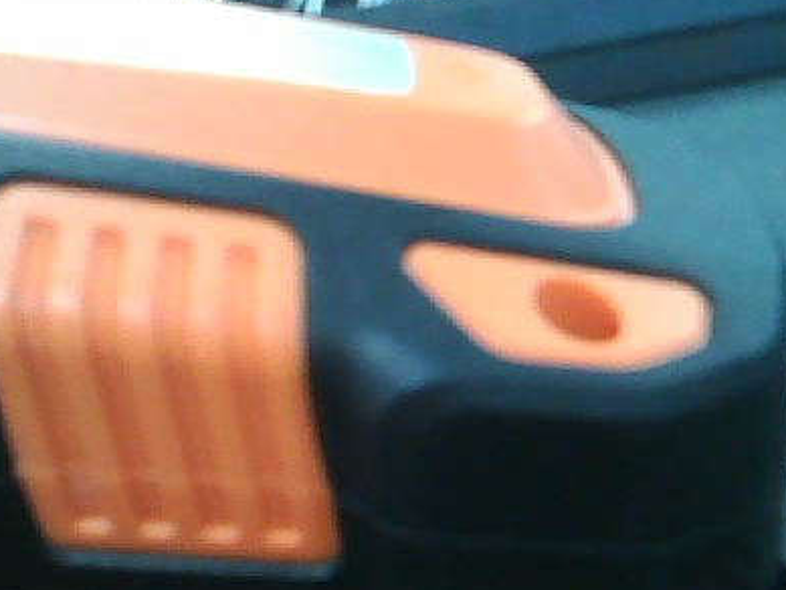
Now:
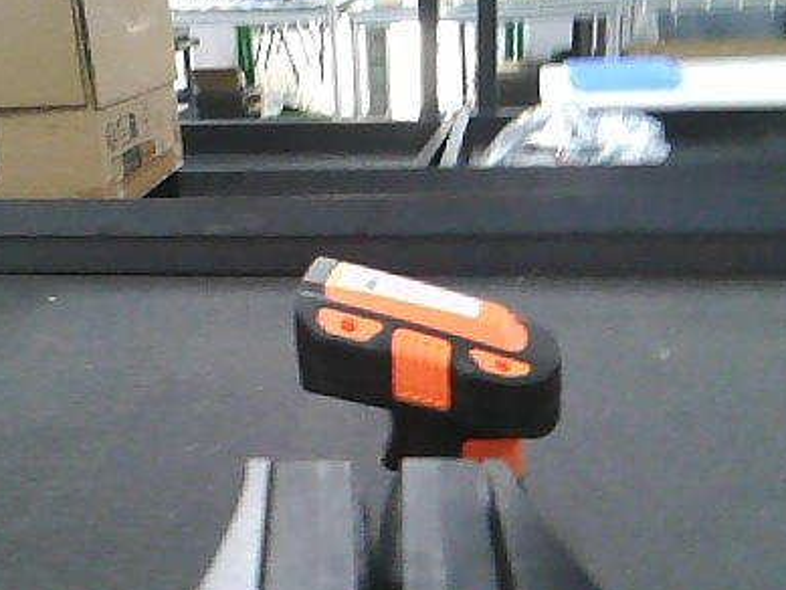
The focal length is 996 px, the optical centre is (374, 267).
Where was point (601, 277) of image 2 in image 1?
hidden
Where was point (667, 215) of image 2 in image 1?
[619, 13]
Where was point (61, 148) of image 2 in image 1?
out of view
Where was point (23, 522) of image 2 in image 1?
out of view
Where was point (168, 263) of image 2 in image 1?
out of view
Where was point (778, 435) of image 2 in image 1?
out of view
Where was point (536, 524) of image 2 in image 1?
on the gripper
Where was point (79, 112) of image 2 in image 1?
out of view
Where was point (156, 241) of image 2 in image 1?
out of view
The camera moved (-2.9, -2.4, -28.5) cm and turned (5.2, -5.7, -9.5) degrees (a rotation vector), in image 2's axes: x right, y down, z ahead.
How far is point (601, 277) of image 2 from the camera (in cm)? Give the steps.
In image 1: hidden, so can't triangulate
Estimated depth: about 93.4 cm
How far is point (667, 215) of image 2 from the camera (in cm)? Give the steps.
In image 1: (619, 13)
Lens distortion: small
Without the rotation = (619, 13) rotated by (-5.2, 5.7, 9.5) degrees = (754, 153)
Disparity in x = 754 - 667 = 87 px
Pixels from centre = 754 - 374 = 380 px
Depth = (focal length * move right - pixels from centre * move ahead) / disparity = (996 * (-2.9) - 380 * (-28.5)) / 87 = (-2888.4 - (-10830)) / 87 = 7941.6 / 87 = 91.3 cm
